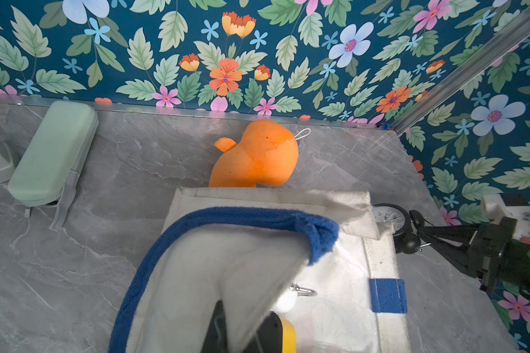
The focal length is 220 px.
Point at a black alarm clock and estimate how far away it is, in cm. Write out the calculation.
Position in the image: (392, 214)
Edge pixels: (383, 203), (415, 252)
Apparent size = sqrt((415 - 383)^2 + (252 - 203)^2) = 59 px
Real size: about 10.4 cm
Distance = focal length * real size / apparent size = 220 * 10.4 / 59 = 38.8 cm
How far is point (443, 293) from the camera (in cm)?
46.1
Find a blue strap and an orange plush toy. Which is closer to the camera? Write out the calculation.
Blue strap: at (388, 294), depth: about 26.6 cm
Orange plush toy: at (259, 161), depth: about 38.8 cm
Depths: 26.6 < 38.8
Closer to the camera: blue strap
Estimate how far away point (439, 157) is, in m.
0.591
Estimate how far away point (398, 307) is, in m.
0.262
